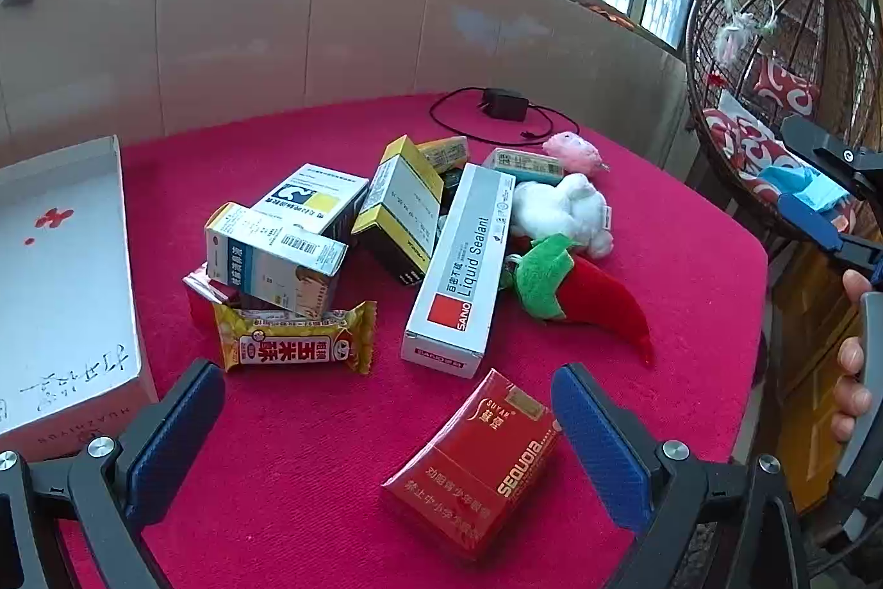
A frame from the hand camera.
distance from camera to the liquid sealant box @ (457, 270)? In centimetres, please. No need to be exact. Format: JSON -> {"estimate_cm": 23}
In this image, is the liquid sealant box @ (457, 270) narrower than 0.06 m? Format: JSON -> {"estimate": true}
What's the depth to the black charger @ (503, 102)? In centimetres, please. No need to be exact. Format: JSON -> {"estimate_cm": 56}
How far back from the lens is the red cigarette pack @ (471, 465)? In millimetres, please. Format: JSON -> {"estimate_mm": 146}
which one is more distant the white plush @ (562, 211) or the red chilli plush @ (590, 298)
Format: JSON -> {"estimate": "white plush"}
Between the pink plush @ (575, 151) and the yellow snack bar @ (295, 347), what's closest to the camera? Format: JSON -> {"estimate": "yellow snack bar"}
